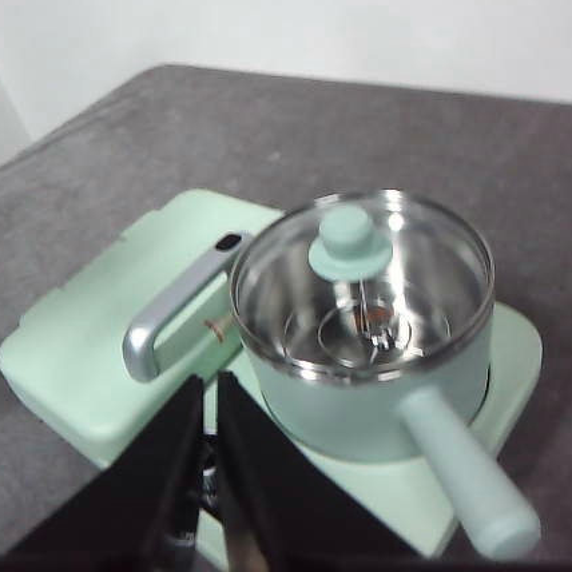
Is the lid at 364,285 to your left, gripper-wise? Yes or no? no
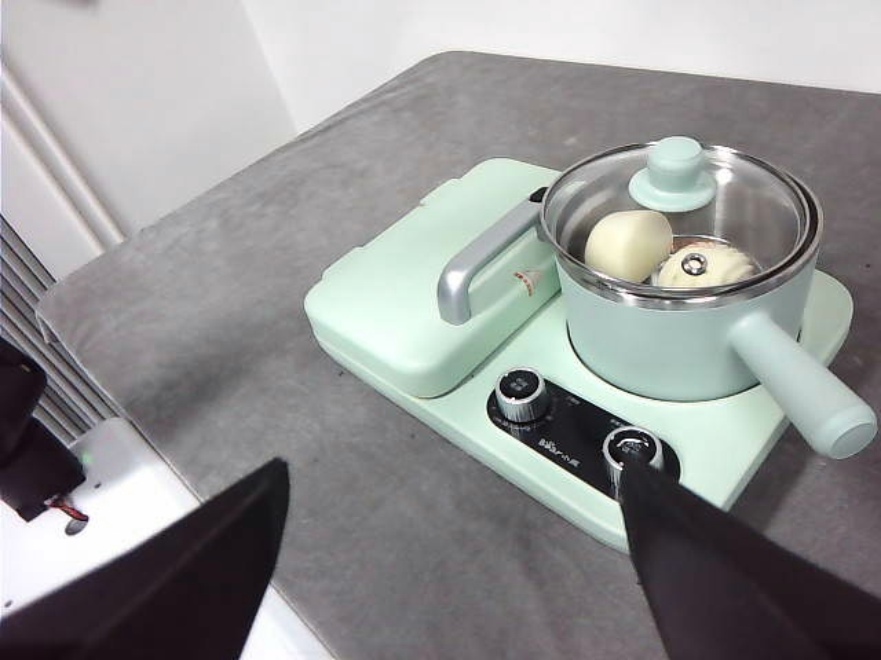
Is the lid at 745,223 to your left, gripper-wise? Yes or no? no
